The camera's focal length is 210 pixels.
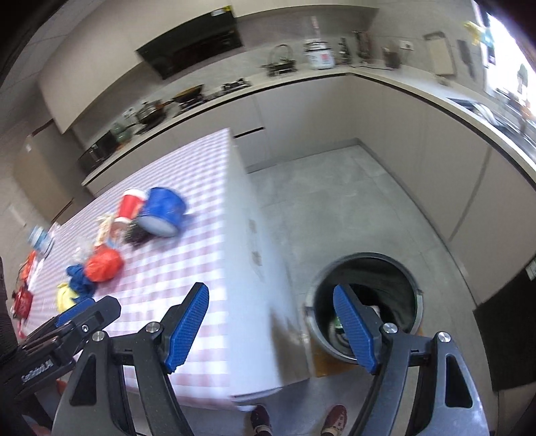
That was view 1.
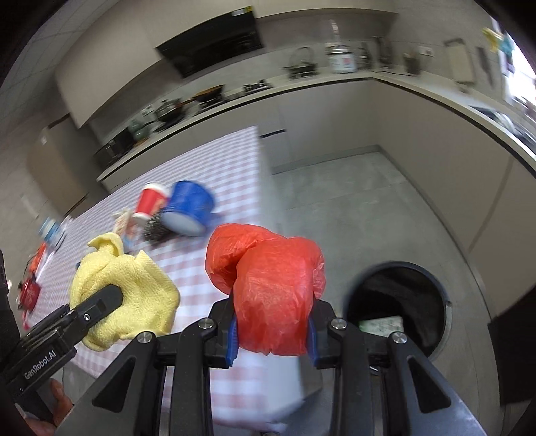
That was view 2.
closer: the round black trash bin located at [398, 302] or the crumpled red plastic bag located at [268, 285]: the crumpled red plastic bag
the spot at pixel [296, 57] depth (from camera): 1462 millimeters
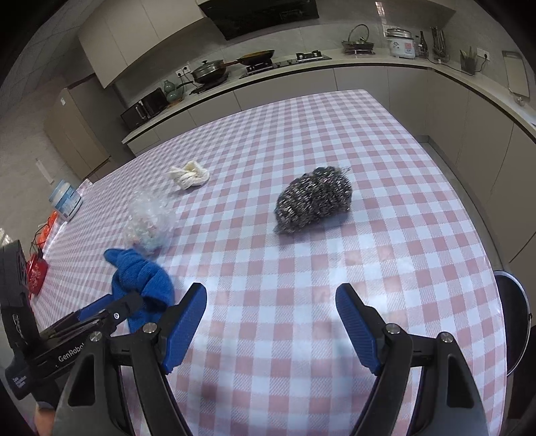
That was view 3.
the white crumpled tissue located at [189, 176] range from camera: 283 millimeters
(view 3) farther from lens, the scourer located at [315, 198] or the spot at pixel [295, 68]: the spot at pixel [295, 68]
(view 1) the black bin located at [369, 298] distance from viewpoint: 502 millimeters
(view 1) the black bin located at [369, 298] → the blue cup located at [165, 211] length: 532 millimeters
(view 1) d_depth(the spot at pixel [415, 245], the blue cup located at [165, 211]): 755 millimeters
